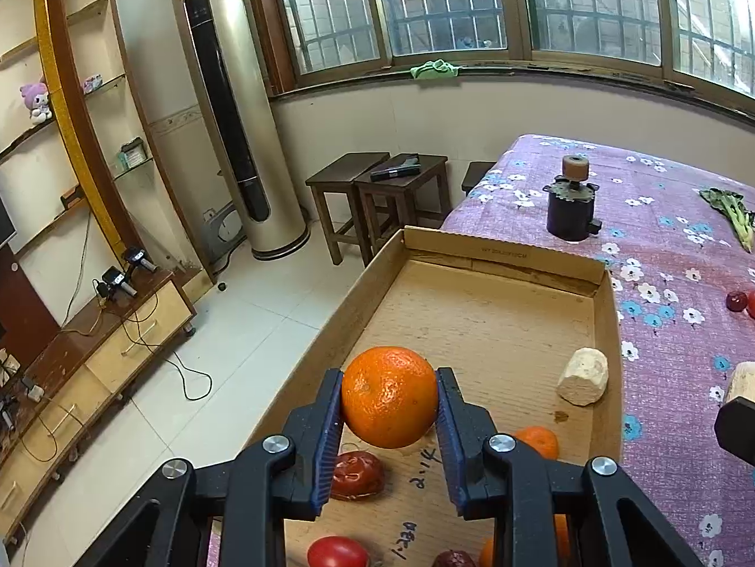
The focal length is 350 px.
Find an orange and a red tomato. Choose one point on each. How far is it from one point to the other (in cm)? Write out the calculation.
Orange: pixel (390, 393), depth ≈ 9.9 cm
Red tomato: pixel (337, 559), depth ≈ 13.1 cm
Difference in the image plane ≈ 10.7 cm
Depth difference = 13.1 − 9.9 = 3.2 cm
Straight-line distance = √(difference in the image plane² + depth difference²) = √(10.7² + 3.2²) = 11.2 cm
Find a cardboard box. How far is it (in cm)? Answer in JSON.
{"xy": [496, 312], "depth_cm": 28.4}
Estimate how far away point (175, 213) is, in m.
1.55
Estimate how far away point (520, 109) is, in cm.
115.3
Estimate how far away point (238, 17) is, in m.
1.19
